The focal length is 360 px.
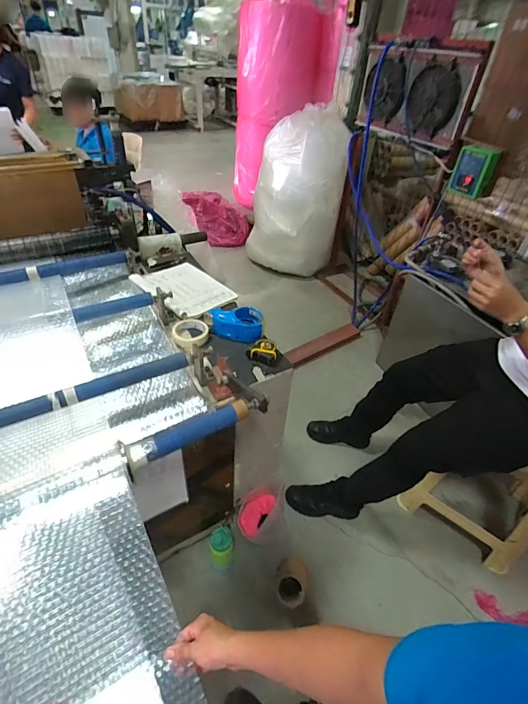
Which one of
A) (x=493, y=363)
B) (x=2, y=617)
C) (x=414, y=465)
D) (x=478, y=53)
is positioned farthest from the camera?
(x=478, y=53)

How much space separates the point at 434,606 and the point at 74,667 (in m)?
1.17

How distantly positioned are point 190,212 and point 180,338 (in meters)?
1.38

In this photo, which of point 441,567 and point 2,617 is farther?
point 441,567

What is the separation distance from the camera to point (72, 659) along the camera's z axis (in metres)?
0.49

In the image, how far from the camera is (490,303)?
33.01 inches

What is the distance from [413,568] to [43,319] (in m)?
1.41

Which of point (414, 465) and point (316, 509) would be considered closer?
point (414, 465)

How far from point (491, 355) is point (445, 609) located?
33.87 inches

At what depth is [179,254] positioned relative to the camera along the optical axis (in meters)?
1.33

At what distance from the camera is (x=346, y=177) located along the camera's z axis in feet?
7.50

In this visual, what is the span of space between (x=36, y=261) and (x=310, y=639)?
1.17m

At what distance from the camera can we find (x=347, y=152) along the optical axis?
84.86 inches

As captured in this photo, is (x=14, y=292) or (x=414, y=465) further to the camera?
(x=414, y=465)

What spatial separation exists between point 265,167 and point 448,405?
6.663 feet

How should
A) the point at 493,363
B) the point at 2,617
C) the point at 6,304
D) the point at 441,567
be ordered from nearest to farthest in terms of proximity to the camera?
the point at 2,617
the point at 6,304
the point at 493,363
the point at 441,567

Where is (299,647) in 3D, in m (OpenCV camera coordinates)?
(0.041, 0.346, 0.422)

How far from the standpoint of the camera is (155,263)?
1259 mm

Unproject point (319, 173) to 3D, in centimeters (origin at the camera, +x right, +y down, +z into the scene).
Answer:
(35.2, -112.6, 228.4)

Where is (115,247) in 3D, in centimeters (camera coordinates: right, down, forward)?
(-50.3, -35.6, 122.4)

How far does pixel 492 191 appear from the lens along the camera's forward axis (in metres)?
1.95

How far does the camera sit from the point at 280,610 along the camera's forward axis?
110.6 cm

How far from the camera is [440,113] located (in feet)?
5.64
